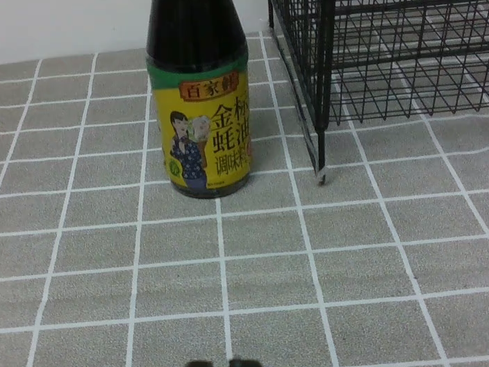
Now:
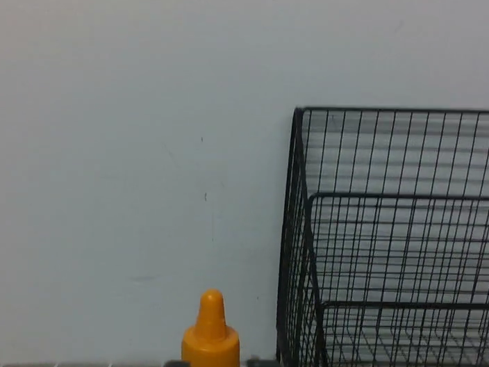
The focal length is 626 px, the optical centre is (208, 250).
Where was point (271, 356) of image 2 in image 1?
[263, 23]
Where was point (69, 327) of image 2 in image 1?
[46, 16]
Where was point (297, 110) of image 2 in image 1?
out of view
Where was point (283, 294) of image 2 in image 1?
out of view
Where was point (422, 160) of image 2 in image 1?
out of view
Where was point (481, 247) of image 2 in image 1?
out of view
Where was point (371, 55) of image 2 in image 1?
out of view
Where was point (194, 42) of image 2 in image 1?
out of view
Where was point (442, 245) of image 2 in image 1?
out of view
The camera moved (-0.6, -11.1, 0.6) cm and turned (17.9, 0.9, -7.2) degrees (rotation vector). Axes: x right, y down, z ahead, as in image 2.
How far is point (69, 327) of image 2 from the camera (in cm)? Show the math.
Match in image 1: (46, 16)
Lens distortion: small
With the camera's turn undone = (46, 16) rotated by (-17.9, -0.9, 7.2) degrees = (64, 203)
Disparity in y = 203 - 327 = -124 px
Pixels from centre = 203 - 250 = -47 px
Depth = (focal length * move down - pixels from centre * move ahead) / disparity = (626 * (-11.1) - (-47) * 0.6) / (-124) = (-6948.6 - (-28.2)) / (-124) = -6920.4 / (-124) = 55.8 cm
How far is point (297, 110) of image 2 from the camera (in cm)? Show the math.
Match in image 1: out of view, so can't triangulate
Depth ~ 49.3 cm
